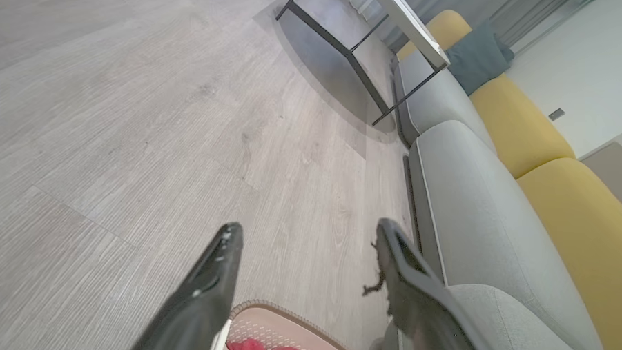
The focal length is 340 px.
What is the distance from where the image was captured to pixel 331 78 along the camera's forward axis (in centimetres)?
176.6

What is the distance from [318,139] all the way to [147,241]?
792 millimetres

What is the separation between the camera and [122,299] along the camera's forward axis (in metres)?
0.509

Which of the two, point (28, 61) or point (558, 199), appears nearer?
point (28, 61)

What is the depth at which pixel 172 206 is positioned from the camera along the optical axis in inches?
26.38

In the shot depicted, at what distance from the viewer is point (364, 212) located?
1.188 meters

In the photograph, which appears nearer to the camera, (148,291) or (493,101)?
(148,291)

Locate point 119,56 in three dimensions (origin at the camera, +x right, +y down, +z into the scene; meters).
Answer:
(-0.458, -0.285, 0.816)

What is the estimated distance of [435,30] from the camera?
291.5 centimetres

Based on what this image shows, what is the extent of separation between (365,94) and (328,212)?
3.952ft

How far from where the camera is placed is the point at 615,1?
2908mm

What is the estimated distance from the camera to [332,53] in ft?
6.698

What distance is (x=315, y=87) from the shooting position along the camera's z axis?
1550 millimetres

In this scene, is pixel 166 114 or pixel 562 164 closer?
pixel 166 114

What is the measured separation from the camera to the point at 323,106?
148.5cm

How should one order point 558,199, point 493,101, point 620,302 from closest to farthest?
1. point 620,302
2. point 558,199
3. point 493,101

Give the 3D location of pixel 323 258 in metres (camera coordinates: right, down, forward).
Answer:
(0.032, 0.221, 0.886)

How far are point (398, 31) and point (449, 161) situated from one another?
2.364 m

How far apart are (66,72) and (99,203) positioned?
12.24 inches

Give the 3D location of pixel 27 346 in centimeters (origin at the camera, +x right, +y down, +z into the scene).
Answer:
(-35.3, 21.4, 40.3)

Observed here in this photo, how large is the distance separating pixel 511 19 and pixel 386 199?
3365mm

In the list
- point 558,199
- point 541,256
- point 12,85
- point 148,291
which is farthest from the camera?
point 558,199

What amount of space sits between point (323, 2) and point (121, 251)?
2.692 metres
